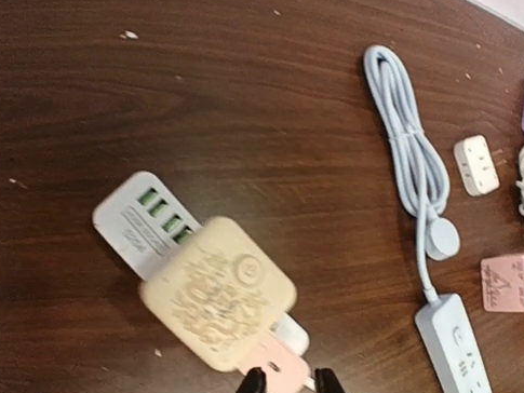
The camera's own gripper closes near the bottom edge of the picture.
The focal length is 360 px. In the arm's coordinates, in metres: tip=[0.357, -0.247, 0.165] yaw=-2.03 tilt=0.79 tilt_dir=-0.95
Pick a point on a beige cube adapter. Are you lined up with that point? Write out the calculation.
Beige cube adapter: at (218, 293)
Where the gripper would land if lowered straight down: (227, 346)
Error right in the picture ≈ -0.004 m
Error up in the picture ≈ 0.025 m
Picture right, in the arm's axes = (cos(yaw), sin(yaw)) = (cos(-2.03), sin(-2.03)) = (-0.443, -0.896)
Picture up, in the arm's axes = (-sin(yaw), cos(yaw)) = (0.896, -0.443)
Move = error right × picture right + error up × picture up = -0.004 × (-0.443, -0.896) + 0.025 × (0.896, -0.443) = (0.024, -0.007) m
Target = tip + move = (0.357, -0.247) + (0.024, -0.007) = (0.381, -0.254) m
Length of the move = √(0.024² + (-0.007)²) = 0.025 m
Lined up (within 0.02 m)? 0.025 ≥ 0.02, so no
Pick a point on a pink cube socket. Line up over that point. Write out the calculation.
Pink cube socket: at (513, 279)
Where the gripper would land if lowered straight down: (227, 346)
Error right in the picture ≈ 0.315 m
Error up in the picture ≈ 0.025 m
Picture right, in the arm's axes = (cos(yaw), sin(yaw)) = (cos(-2.03), sin(-2.03)) = (-0.443, -0.896)
Picture up, in the arm's axes = (-sin(yaw), cos(yaw)) = (0.896, -0.443)
Move = error right × picture right + error up × picture up = 0.315 × (-0.443, -0.896) + 0.025 × (0.896, -0.443) = (-0.117, -0.293) m
Target = tip + move = (0.357, -0.247) + (-0.117, -0.293) = (0.240, -0.540) m
Length of the move = √((-0.117)² + (-0.293)²) = 0.315 m
Lined up before moving (within 0.02 m)? 0.315 ≥ 0.02, so no
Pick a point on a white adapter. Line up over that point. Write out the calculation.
White adapter: at (473, 157)
Where the gripper would land if lowered straight down: (227, 346)
Error right in the picture ≈ 0.295 m
Error up in the picture ≈ 0.165 m
Picture right, in the arm's axes = (cos(yaw), sin(yaw)) = (cos(-2.03), sin(-2.03)) = (-0.443, -0.896)
Picture up, in the arm's axes = (-sin(yaw), cos(yaw)) = (0.896, -0.443)
Move = error right × picture right + error up × picture up = 0.295 × (-0.443, -0.896) + 0.165 × (0.896, -0.443) = (0.017, -0.337) m
Target = tip + move = (0.357, -0.247) + (0.017, -0.337) = (0.374, -0.584) m
Length of the move = √(0.017² + (-0.337)²) = 0.337 m
Lined up before moving (within 0.02 m)? 0.337 ≥ 0.02, so no
